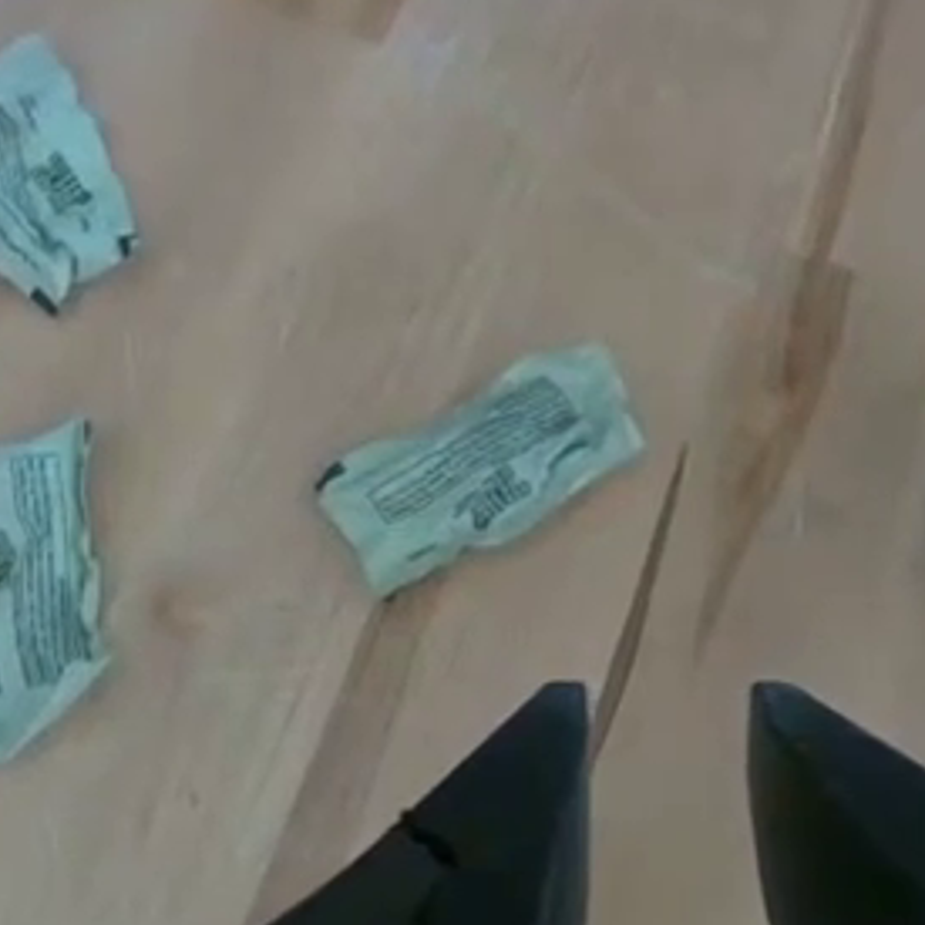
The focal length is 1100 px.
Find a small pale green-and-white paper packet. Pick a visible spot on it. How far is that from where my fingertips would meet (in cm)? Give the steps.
Where the fingertips would meet: at (694, 743), depth ≈ 10.9 cm
Small pale green-and-white paper packet: at (25, 667), depth ≈ 18.1 cm
Ahead = object depth - fingertip depth = 18.1 - 10.9 = 7.2 cm
Right of the fingertips ≈ -10.4 cm
Down from the fingertips ≈ 0.0 cm
Total distance = sqrt(ahead^2 + right^2 + down^2) = sqrt(7.2^2 + (-10.4)^2 + 0.0^2) = 12.6 cm
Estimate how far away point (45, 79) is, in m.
0.216
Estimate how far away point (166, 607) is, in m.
0.191
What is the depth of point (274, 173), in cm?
21.8
